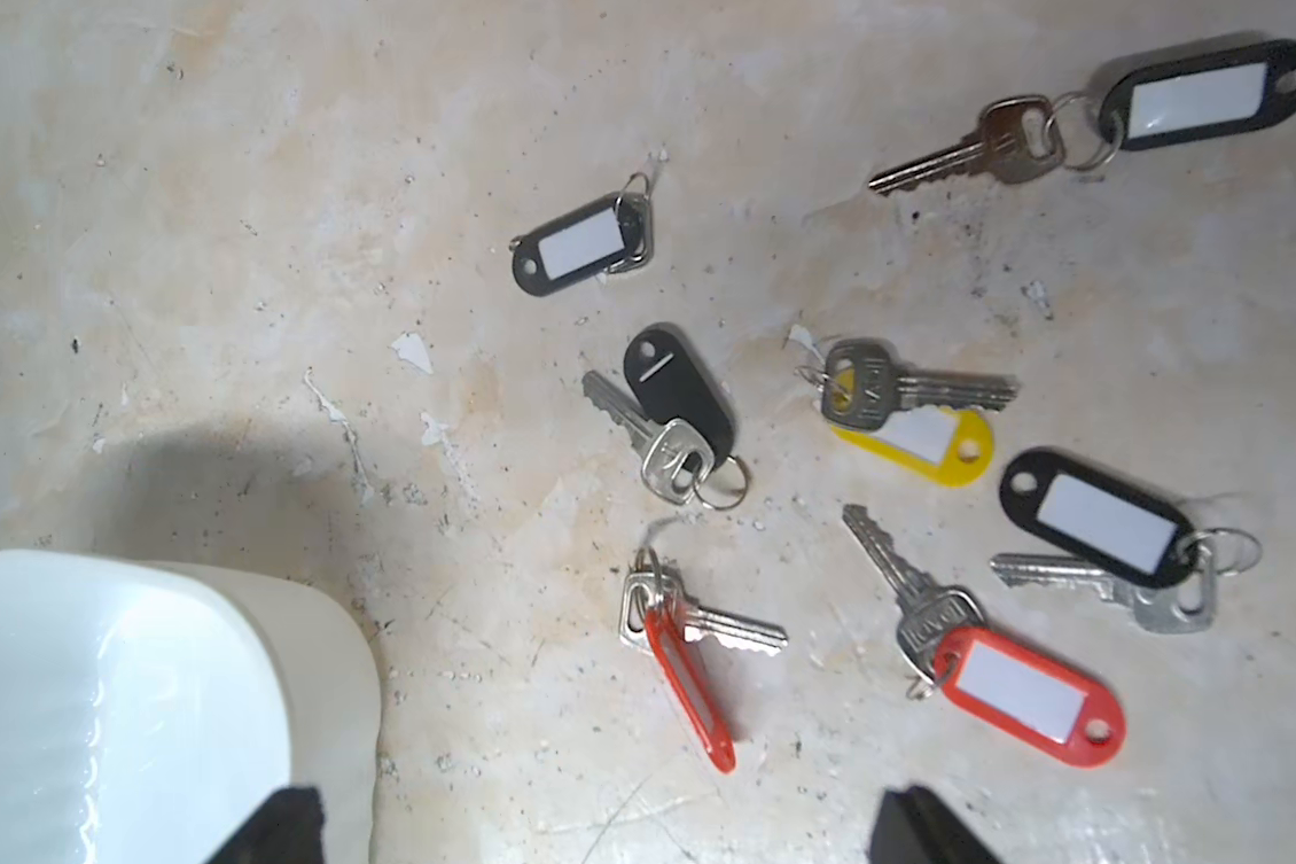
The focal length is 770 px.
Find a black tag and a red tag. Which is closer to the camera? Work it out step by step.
Black tag: at (669, 382), depth ≈ 25.4 cm
Red tag: at (1036, 698), depth ≈ 21.2 cm
Compare the depths: 21.2 < 25.4
Answer: red tag
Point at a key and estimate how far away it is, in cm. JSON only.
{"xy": [1013, 147], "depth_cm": 22.8}
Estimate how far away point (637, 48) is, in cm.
27.2
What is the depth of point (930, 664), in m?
0.22
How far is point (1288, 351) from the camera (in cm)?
20.2
